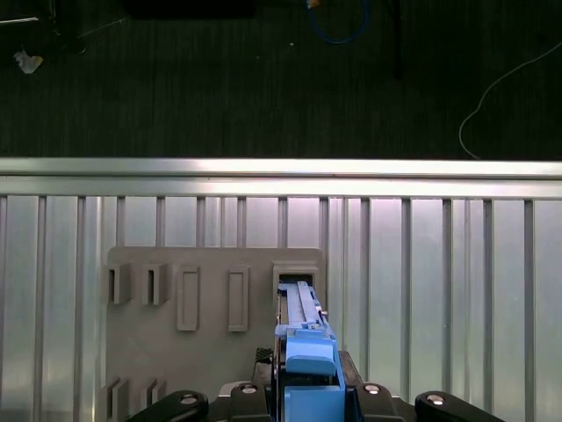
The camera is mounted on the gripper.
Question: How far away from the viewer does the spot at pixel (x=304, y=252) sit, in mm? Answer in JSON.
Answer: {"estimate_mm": 328}

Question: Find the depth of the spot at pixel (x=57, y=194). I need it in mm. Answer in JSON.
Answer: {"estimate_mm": 340}

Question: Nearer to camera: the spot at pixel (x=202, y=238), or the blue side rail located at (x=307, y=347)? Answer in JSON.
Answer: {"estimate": "blue side rail located at (x=307, y=347)"}

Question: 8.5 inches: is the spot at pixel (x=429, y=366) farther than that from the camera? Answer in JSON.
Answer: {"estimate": true}

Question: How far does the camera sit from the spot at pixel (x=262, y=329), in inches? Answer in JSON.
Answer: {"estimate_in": 12.8}

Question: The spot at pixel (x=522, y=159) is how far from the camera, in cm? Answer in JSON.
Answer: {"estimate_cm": 116.7}

